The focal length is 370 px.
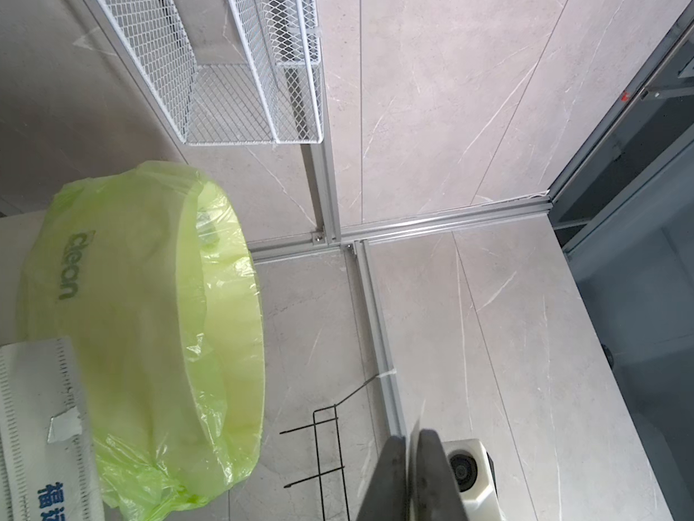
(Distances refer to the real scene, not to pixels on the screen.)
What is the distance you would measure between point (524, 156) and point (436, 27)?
367 mm

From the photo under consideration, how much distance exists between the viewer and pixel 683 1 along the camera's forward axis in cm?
43.0

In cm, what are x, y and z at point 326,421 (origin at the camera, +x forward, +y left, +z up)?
(71.7, 3.0, -27.6)

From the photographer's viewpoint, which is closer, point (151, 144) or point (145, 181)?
point (145, 181)

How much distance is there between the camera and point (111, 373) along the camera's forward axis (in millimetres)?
273

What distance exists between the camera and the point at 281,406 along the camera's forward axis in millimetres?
734

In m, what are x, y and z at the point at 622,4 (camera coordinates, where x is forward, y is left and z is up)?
(0.423, -0.358, 0.313)

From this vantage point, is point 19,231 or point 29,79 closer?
point 19,231

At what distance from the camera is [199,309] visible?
287 millimetres

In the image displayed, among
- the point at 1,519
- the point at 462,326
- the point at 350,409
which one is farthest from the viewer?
the point at 462,326

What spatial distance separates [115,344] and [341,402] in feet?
1.691

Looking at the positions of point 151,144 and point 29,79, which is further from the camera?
point 151,144

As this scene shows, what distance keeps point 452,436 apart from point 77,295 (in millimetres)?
624

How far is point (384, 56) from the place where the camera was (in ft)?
1.501

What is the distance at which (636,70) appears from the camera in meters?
0.529

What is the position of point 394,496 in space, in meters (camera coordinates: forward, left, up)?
(0.077, -0.010, -0.044)

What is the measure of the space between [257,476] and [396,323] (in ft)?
1.146

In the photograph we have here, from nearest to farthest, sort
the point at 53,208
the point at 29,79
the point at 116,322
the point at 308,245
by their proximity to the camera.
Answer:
1. the point at 116,322
2. the point at 53,208
3. the point at 29,79
4. the point at 308,245

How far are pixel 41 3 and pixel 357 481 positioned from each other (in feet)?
2.326

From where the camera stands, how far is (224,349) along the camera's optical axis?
50.8 cm

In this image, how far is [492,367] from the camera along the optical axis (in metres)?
0.732

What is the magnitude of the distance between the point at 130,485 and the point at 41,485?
101 millimetres

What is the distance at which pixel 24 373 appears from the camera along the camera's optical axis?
0.684 feet
